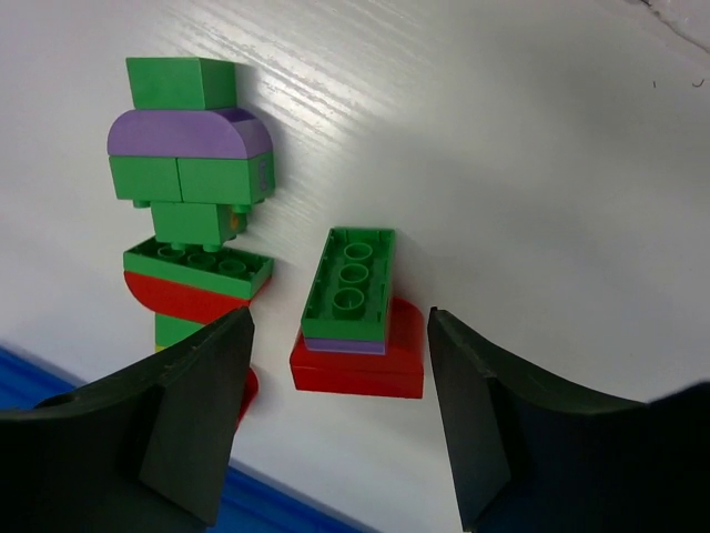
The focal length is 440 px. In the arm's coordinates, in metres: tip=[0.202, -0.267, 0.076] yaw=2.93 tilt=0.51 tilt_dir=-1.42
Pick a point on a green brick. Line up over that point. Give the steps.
Green brick: pixel (351, 291)
Spot straight below the gripper: (360, 277)
Gap right in the picture ~ -0.002 m
Gap up in the picture ~ -0.004 m
Picture right, in the arm's axes = (cos(yaw), sin(yaw)) = (cos(2.93), sin(2.93)) = (-0.978, 0.210)
Picture up, in the arm's axes = (-sin(yaw), cos(yaw)) = (-0.210, -0.978)
Move = gap right * picture right + gap up * picture up = -0.002 * (-0.978, 0.210) + (-0.004) * (-0.210, -0.978) = (0.003, 0.003) m
Goal = tip + move = (0.202, -0.267) + (0.003, 0.003) = (0.205, -0.264) m
Length of the move = sqrt(0.003**2 + 0.003**2) = 0.004 m
Lined up to begin with (within 0.02 m)? 0.004 < 0.02, so yes
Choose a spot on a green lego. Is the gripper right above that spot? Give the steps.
Green lego: pixel (233, 272)
Spot straight below the gripper: (360, 277)
Gap right in the picture ~ -0.064 m
Gap up in the picture ~ -0.008 m
Picture right, in the arm's axes = (cos(yaw), sin(yaw)) = (cos(2.93), sin(2.93)) = (-0.978, 0.210)
Picture up, in the arm's axes = (-sin(yaw), cos(yaw)) = (-0.210, -0.978)
Move = gap right * picture right + gap up * picture up = -0.064 * (-0.978, 0.210) + (-0.008) * (-0.210, -0.978) = (0.064, -0.006) m
Goal = tip + move = (0.202, -0.267) + (0.064, -0.006) = (0.266, -0.273) m
Length of the move = sqrt(0.064**2 + (-0.006)**2) = 0.064 m
Lined up (within 0.02 m)? 0.064 >= 0.02, so no
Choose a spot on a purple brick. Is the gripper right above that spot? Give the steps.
Purple brick: pixel (217, 133)
Spot straight below the gripper: (360, 277)
Gap right in the picture ~ -0.059 m
Gap up in the picture ~ 0.057 m
Picture right, in the arm's axes = (cos(yaw), sin(yaw)) = (cos(2.93), sin(2.93)) = (-0.978, 0.210)
Picture up, in the arm's axes = (-sin(yaw), cos(yaw)) = (-0.210, -0.978)
Move = gap right * picture right + gap up * picture up = -0.059 * (-0.978, 0.210) + 0.057 * (-0.210, -0.978) = (0.046, -0.068) m
Goal = tip + move = (0.202, -0.267) + (0.046, -0.068) = (0.248, -0.335) m
Length of the move = sqrt(0.046**2 + (-0.068)**2) = 0.082 m
Lined up (within 0.02 m)? 0.082 >= 0.02, so no
